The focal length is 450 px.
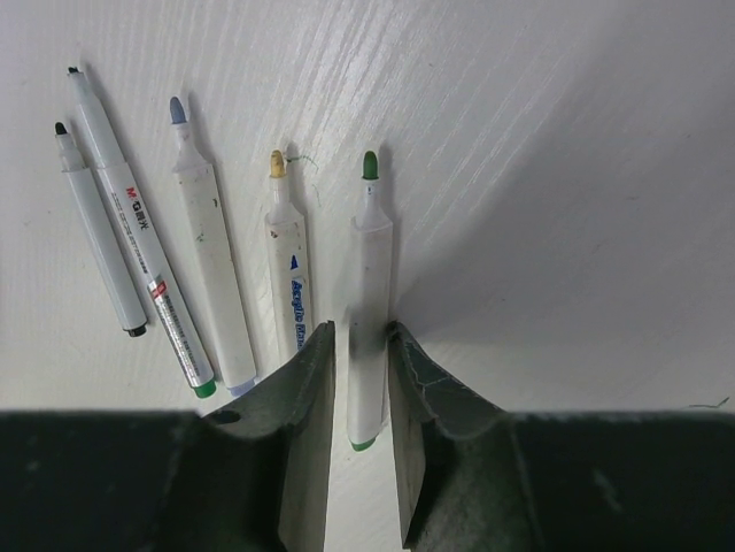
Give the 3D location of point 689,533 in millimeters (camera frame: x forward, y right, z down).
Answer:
(30, 22, 17)

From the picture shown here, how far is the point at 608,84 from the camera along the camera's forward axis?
0.099 m

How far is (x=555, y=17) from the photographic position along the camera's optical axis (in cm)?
9.6

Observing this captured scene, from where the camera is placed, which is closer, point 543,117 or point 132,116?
point 543,117

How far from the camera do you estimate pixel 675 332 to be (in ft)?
0.394

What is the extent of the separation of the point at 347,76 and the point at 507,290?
0.242 ft

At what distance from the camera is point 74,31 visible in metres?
0.137

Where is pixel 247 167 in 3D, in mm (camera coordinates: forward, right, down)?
(140, -37, -34)

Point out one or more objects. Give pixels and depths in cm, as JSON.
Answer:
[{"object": "green-tipped pen", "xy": [370, 247], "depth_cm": 13.0}]

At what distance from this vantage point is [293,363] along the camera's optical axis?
0.343 feet

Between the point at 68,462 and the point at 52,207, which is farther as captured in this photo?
the point at 52,207

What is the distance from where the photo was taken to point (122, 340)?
8.14 inches

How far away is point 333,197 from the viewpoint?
13.5cm

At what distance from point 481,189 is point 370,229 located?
32 millimetres

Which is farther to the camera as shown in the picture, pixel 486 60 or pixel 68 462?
pixel 486 60

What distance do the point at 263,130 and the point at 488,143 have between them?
65 millimetres

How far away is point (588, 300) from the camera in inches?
4.88
